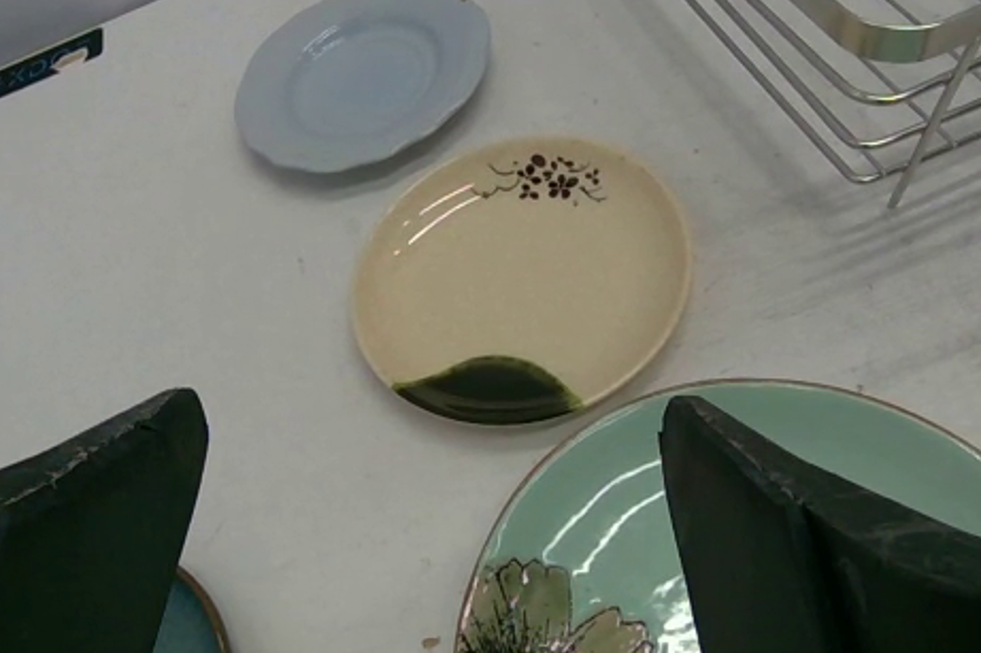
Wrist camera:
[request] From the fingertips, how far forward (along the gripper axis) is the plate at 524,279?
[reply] Along the gripper's pointing direction, the plate at 524,279 lies ahead of the fingertips by 17.0 cm.
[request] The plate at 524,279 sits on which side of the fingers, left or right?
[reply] To center on the plate at 524,279, the arm must translate right.
